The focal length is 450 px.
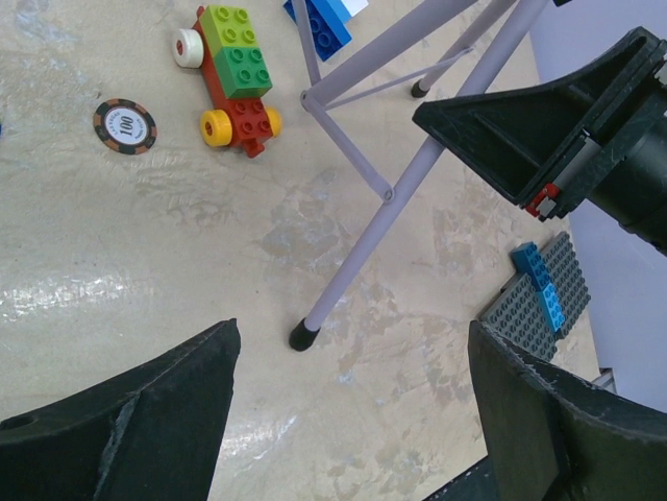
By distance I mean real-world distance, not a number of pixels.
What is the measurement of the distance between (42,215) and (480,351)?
27.8cm

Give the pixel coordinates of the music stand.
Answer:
(366, 235)

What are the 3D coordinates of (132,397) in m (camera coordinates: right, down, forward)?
(-0.037, 0.027, 0.087)

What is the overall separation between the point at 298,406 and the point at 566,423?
322 millimetres

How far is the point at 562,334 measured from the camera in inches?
24.78

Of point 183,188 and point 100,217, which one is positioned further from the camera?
point 183,188

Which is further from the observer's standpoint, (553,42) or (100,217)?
(553,42)

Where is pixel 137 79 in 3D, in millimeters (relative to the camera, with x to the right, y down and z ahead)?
(-142, -124, 341)

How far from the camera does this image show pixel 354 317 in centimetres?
42.5

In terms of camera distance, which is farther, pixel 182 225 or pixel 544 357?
pixel 544 357

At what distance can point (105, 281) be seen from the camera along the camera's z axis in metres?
0.30

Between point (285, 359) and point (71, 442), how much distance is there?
1.024 ft

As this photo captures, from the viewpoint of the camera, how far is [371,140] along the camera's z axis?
0.48 metres

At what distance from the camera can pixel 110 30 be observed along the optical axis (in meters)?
0.34

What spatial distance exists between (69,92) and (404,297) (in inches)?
13.16

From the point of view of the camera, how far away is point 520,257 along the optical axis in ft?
1.98

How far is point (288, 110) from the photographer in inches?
16.61

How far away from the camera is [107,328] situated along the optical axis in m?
0.30
